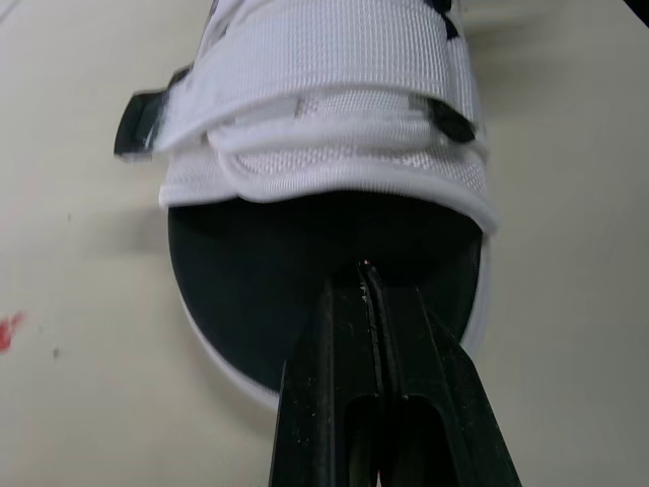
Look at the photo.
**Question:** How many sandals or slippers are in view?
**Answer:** There is one in view.

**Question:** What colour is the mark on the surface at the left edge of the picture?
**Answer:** The mark is red.

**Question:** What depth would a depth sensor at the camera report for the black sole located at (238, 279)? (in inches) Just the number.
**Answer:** 4.0

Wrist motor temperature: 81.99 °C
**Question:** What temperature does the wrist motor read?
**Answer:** 81.99 °C

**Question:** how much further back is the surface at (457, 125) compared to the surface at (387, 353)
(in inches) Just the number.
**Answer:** 1.0

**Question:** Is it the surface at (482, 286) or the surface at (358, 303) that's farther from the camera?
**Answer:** surface at (482, 286)

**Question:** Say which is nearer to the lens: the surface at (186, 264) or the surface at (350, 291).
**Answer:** surface at (350, 291)

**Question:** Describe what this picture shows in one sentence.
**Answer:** A dark gripper points at a sandal-like shoe with white fabric straps and a dark insole, resting on a pale surface with a few small marks.

